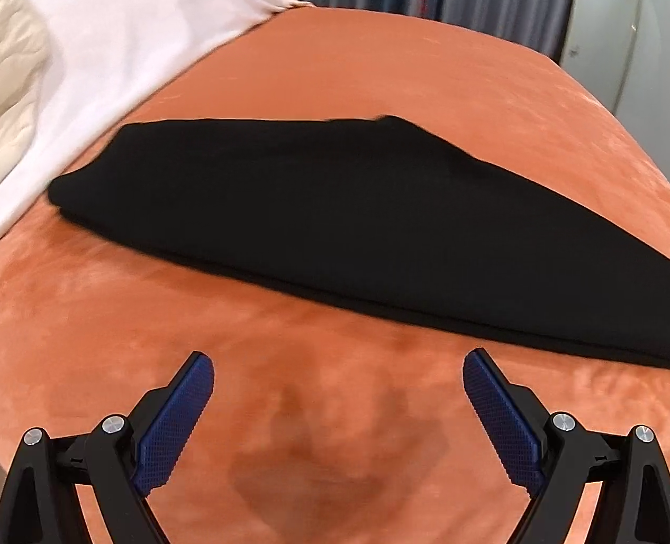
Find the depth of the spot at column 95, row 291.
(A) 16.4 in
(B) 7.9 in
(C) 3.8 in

B

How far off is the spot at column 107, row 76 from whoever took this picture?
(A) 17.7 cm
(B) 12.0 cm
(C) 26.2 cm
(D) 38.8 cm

D

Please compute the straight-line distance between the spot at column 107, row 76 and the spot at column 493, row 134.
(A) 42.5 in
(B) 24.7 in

B

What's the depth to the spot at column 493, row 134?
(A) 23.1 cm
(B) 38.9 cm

B

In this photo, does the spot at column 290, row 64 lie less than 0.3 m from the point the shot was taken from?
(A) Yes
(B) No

B

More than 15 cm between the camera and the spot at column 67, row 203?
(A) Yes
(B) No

A

